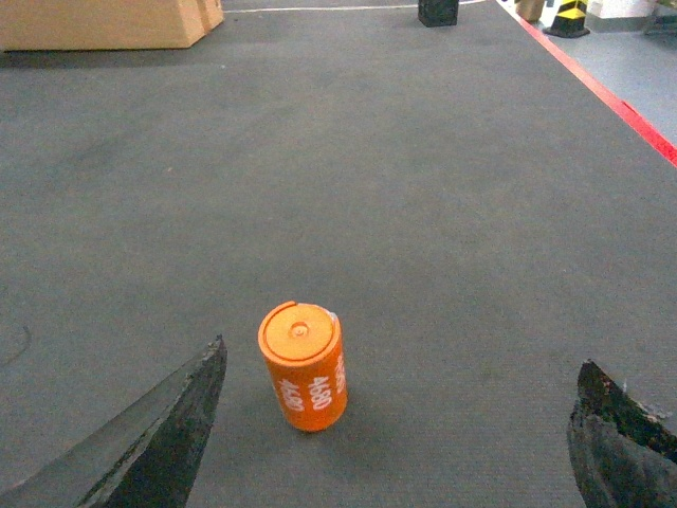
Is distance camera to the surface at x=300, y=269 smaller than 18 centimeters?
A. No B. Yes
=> A. No
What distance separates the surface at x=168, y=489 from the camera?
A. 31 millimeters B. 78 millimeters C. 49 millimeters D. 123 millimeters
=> B. 78 millimeters
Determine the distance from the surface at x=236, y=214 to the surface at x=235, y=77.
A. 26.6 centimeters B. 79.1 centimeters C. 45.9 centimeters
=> C. 45.9 centimeters
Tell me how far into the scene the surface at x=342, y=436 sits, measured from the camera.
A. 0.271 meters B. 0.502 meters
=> A. 0.271 meters
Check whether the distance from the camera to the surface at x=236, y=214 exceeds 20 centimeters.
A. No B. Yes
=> B. Yes
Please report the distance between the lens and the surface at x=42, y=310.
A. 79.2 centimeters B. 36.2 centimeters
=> B. 36.2 centimeters
